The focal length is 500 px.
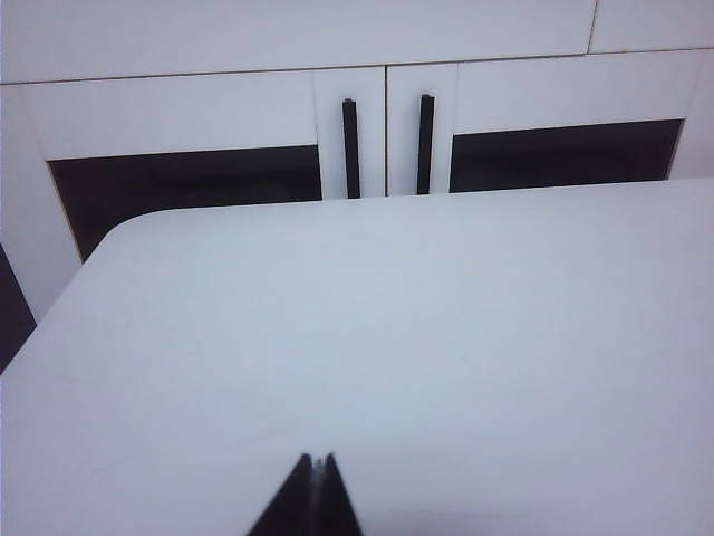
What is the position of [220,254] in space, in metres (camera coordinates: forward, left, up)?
(0.411, 0.119, 0.012)

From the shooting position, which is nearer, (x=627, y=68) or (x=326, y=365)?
(x=326, y=365)

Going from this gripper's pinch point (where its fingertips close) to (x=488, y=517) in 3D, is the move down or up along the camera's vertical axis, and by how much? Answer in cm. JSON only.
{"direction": "down", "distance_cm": 6.5}

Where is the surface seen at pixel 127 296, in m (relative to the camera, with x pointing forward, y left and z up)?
(0.361, 0.169, -0.019)

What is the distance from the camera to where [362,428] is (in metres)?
0.253

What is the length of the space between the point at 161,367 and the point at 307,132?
294 millimetres

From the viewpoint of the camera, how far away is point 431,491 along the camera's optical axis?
222 mm

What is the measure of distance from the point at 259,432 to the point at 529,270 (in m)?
0.229

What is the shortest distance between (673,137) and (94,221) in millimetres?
631

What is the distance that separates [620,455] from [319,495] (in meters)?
0.196

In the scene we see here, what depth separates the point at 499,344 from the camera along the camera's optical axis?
12.05 inches

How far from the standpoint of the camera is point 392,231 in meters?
0.437

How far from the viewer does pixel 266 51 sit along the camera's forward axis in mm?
466

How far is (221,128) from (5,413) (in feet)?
1.036

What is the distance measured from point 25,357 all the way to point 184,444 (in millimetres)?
135

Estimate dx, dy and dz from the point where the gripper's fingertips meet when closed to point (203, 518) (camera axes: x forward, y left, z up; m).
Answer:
(0.119, 0.059, -0.067)

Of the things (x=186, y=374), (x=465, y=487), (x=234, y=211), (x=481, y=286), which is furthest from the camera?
(x=234, y=211)

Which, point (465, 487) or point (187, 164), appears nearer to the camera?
point (465, 487)

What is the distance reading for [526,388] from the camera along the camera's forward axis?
0.274 m

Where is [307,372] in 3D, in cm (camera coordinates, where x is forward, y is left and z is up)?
(28.8, 3.4, -5.9)

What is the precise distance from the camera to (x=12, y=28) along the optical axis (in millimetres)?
428

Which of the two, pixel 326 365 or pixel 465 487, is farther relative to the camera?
pixel 326 365

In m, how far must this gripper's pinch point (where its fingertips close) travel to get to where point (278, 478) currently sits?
0.149

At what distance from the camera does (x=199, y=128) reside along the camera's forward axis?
49.2 centimetres

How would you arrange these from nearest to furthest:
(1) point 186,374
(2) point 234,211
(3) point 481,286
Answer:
(1) point 186,374, (3) point 481,286, (2) point 234,211

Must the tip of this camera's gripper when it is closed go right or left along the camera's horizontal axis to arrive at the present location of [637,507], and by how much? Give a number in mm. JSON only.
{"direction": "right", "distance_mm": 123}

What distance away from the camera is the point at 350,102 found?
48.8cm
